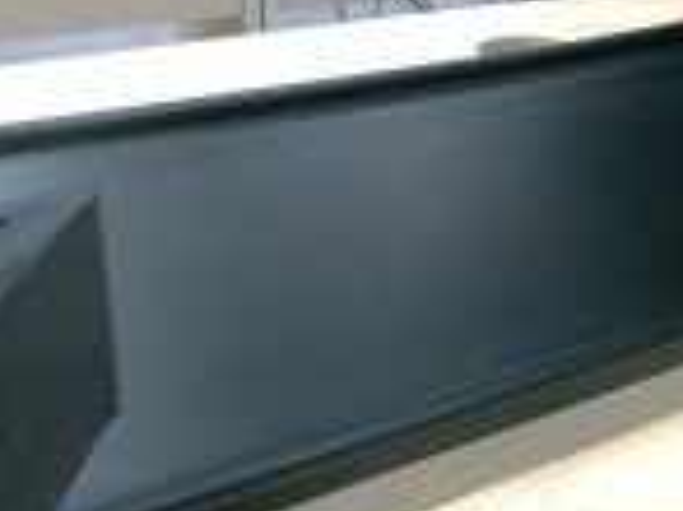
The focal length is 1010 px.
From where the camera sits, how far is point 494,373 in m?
0.224

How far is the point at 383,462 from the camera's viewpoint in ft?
0.683

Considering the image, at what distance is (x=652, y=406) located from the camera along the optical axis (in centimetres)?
23.5

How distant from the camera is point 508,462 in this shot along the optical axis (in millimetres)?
218

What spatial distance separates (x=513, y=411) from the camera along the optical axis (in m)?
0.221

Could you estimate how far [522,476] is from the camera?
0.702ft

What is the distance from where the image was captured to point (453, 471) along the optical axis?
21.6cm
